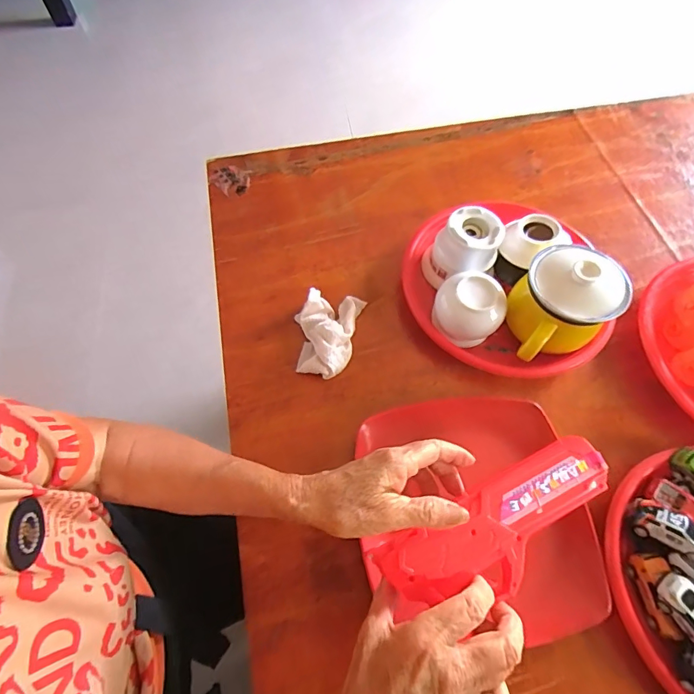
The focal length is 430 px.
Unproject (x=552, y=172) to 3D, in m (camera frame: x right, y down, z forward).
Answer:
(0.301, -0.258, 0.639)

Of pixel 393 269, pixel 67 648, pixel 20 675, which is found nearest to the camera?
pixel 20 675

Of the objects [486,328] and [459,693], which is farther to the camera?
[486,328]

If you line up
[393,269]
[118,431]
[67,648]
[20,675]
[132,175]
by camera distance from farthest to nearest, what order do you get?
[132,175] → [393,269] → [118,431] → [67,648] → [20,675]

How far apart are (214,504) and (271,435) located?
0.120 meters

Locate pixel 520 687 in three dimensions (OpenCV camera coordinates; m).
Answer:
(0.141, 0.278, 0.370)

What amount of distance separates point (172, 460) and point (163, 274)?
0.975 m

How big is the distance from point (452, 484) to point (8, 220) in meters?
1.908

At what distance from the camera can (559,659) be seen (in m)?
0.377

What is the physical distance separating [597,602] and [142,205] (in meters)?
1.377

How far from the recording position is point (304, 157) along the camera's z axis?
24.85 inches

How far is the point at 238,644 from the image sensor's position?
0.762 metres

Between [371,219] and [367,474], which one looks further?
[371,219]

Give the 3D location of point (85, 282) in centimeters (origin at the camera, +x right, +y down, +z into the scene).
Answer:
(-87.9, -21.8, 139.4)

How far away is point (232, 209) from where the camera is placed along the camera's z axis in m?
0.583

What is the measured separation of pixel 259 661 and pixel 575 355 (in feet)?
1.378

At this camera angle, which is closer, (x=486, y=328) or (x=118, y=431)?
(x=118, y=431)

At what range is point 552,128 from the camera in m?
0.673

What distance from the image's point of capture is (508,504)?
0.348 m

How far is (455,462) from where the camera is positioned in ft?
1.184

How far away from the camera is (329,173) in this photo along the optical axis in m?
0.622

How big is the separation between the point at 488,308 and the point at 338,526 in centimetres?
26.3

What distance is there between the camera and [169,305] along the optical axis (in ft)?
3.570
